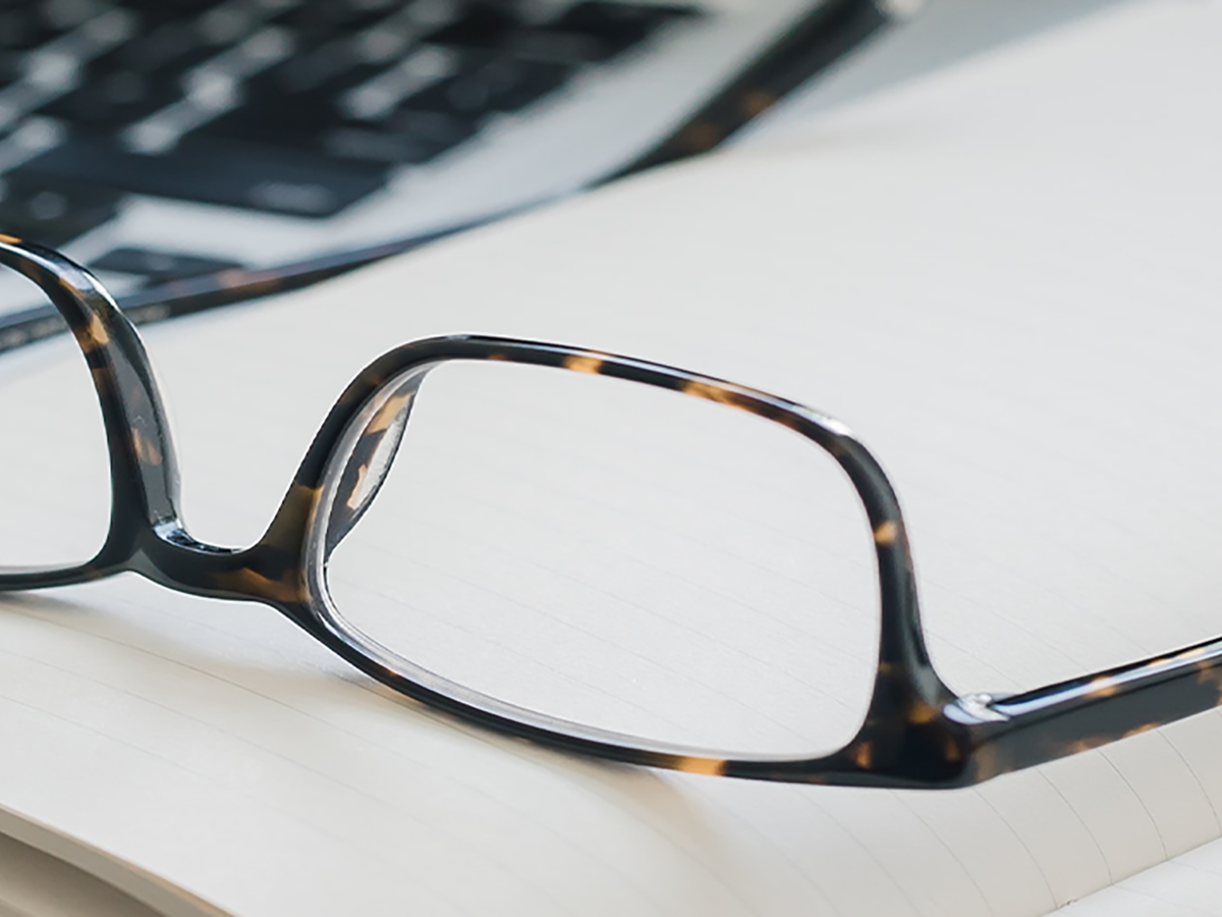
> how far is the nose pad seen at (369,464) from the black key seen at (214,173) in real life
143 millimeters
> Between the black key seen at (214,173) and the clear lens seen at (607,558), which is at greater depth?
the black key
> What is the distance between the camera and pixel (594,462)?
238 millimeters
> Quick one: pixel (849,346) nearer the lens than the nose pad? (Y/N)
N
